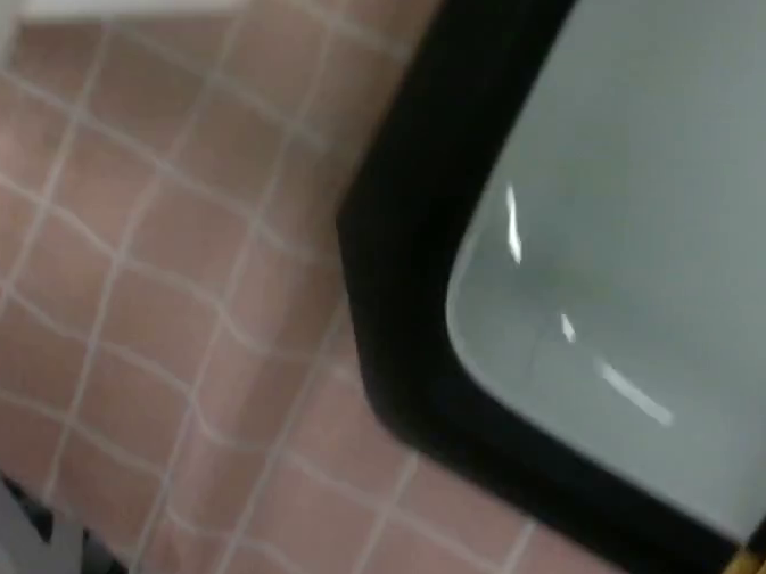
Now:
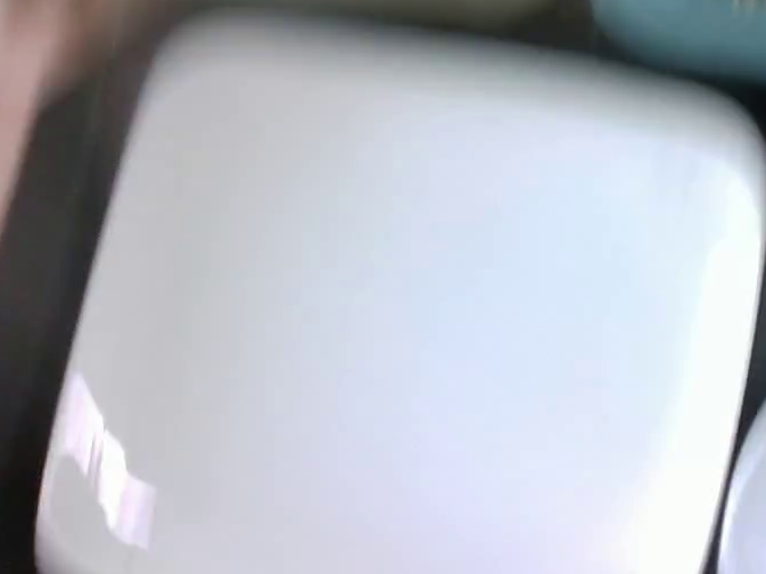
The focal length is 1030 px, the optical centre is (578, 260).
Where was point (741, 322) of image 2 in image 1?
out of view
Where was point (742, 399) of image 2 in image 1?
out of view
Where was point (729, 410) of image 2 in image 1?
out of view
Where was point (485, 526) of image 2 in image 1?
out of view
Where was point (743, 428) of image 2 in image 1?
out of view
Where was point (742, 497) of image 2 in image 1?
out of view
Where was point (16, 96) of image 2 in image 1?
out of view
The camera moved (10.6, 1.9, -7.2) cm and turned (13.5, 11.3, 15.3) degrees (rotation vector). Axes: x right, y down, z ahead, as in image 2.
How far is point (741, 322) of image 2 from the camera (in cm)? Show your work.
Same point in image 1: out of view, so can't triangulate
Estimated depth ≈ 36.8 cm
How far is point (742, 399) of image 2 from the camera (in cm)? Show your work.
Same point in image 1: out of view, so can't triangulate
Estimated depth ≈ 36.7 cm
